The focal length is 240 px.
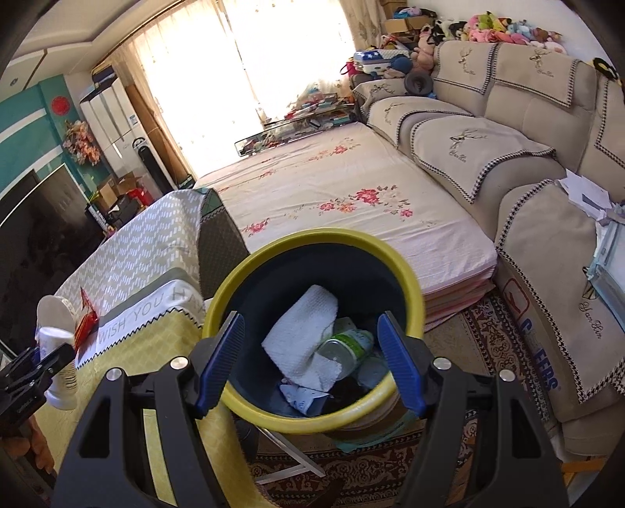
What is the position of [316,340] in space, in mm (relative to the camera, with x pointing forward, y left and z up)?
(299, -8, -109)

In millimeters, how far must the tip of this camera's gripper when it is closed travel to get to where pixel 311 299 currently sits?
214

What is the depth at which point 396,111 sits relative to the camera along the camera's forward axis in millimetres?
1289

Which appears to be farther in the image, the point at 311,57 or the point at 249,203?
the point at 311,57

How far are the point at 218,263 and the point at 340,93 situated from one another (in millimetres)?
2530

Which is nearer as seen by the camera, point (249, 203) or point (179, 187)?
point (249, 203)

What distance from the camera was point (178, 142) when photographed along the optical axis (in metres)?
2.38

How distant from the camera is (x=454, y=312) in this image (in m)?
0.81

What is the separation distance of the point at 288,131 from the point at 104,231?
2.09 metres

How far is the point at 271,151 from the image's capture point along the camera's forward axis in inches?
86.07

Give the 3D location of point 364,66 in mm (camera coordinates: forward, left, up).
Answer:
(1610, -480, 1690)

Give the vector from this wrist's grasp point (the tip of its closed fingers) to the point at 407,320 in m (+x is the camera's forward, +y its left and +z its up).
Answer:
(0.074, -0.087, -0.023)

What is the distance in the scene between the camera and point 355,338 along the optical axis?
318 mm

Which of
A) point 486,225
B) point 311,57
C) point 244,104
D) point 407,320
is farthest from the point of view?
point 244,104

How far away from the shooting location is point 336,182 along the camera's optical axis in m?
1.37

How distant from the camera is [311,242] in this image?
12.41 inches

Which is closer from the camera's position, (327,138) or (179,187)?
(327,138)

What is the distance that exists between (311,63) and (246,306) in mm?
2765

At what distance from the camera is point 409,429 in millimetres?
594

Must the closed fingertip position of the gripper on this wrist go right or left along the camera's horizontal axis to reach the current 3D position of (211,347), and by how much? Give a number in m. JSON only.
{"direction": "left", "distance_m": 0.040}

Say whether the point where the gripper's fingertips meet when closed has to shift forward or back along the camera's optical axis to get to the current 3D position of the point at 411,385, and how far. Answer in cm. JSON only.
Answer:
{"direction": "back", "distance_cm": 6.1}

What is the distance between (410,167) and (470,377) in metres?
1.43

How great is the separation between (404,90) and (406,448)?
2.26m

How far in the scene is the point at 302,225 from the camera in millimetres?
1158

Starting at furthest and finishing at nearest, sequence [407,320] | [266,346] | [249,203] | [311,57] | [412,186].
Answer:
[311,57] > [249,203] > [412,186] > [266,346] > [407,320]

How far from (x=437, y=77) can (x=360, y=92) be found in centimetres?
70.2

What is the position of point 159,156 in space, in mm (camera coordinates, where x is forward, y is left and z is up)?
(2175, 1713, 1128)
